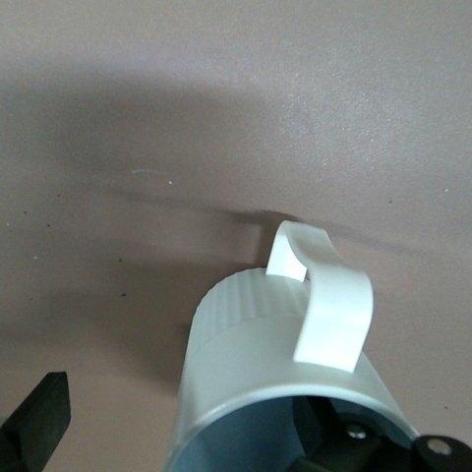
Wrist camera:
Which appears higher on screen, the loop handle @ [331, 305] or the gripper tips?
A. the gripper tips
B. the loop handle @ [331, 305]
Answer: B
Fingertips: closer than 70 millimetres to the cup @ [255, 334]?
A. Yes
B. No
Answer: A
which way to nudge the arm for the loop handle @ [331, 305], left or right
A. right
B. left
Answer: A
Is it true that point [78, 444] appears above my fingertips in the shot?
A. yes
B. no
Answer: B
